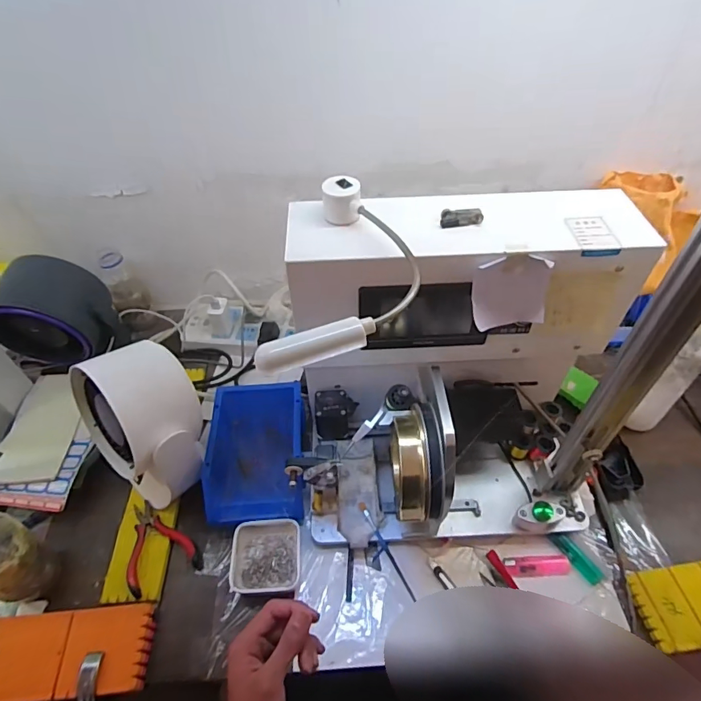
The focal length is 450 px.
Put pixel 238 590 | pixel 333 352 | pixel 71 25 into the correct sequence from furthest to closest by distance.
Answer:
pixel 71 25 > pixel 238 590 > pixel 333 352

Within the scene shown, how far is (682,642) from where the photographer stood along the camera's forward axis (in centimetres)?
48.2

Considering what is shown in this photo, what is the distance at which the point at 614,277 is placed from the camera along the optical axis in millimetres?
439

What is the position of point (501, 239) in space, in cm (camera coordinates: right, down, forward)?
(14.1, -10.5, 42.6)

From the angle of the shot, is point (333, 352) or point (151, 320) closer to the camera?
point (333, 352)

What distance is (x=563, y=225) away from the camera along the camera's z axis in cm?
44.0

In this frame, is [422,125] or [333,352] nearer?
[333,352]

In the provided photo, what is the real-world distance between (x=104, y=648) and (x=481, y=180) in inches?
31.61

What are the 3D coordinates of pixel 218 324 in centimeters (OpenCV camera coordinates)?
(-23.7, -4.6, 81.4)

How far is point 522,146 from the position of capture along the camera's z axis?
0.70m

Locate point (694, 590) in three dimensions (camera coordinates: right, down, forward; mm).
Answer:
(393, 274, 518)

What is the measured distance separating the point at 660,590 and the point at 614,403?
245 millimetres

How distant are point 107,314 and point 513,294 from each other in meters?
0.63

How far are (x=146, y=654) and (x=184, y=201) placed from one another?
2.136 feet

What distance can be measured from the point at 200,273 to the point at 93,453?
35.9 centimetres

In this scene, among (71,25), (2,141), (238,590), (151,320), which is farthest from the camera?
(151,320)

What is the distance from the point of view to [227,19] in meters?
0.60

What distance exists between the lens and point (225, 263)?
83.4 cm

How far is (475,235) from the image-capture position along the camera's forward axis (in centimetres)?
43.3

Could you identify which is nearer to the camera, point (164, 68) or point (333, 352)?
point (333, 352)

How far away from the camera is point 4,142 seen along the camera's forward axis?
0.67m

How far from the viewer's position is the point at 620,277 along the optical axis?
439 mm

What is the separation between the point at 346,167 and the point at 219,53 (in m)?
0.23
